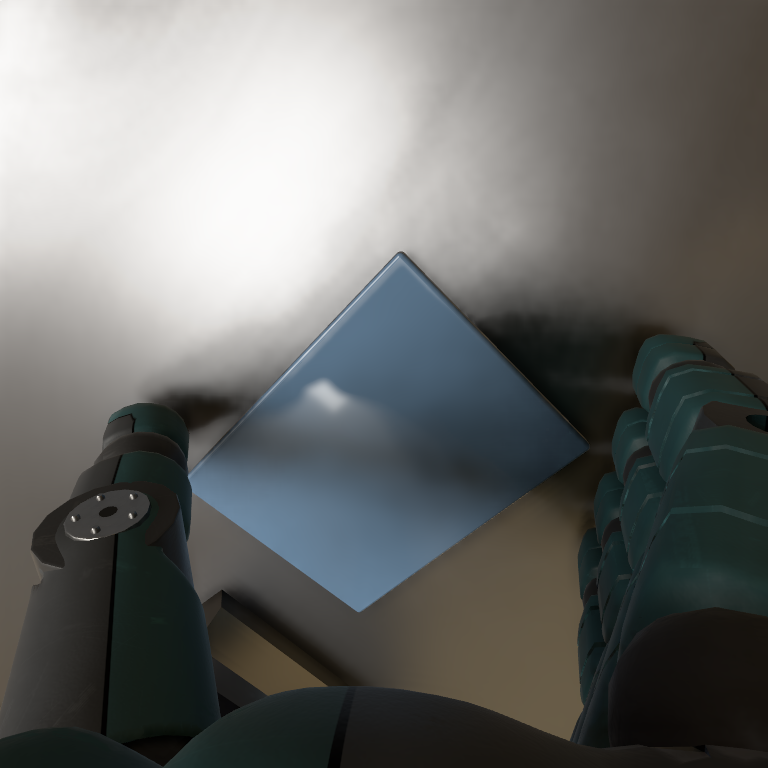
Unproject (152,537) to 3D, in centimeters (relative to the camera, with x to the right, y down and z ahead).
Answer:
(-5.4, 3.6, 10.3)

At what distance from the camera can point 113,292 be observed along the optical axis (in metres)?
0.169

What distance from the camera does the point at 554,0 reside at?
12.7 cm

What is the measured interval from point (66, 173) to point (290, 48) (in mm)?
89

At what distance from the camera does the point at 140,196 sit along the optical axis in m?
0.155

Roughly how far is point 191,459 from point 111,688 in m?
0.135

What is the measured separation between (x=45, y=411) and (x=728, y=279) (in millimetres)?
278

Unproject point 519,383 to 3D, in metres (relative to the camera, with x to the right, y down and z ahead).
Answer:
(0.052, 0.000, 0.167)

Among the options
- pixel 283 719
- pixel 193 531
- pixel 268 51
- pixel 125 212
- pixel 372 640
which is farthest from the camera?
pixel 372 640

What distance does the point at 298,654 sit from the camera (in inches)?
9.27

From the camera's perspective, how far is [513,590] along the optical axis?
21.8cm

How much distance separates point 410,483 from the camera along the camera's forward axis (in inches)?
7.38

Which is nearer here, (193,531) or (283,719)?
(283,719)

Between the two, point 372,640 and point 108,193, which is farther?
point 372,640

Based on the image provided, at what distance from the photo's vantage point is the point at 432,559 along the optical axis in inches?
8.01

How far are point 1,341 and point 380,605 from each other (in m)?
0.210

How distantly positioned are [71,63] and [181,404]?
4.79 inches

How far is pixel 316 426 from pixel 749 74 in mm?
183

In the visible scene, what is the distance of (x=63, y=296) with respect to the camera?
6.71 inches

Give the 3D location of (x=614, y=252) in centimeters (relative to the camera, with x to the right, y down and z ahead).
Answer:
(8.1, -4.6, 15.4)

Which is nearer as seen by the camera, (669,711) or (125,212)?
(669,711)

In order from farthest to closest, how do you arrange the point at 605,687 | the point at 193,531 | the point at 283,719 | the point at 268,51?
the point at 193,531
the point at 268,51
the point at 605,687
the point at 283,719

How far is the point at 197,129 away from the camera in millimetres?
145
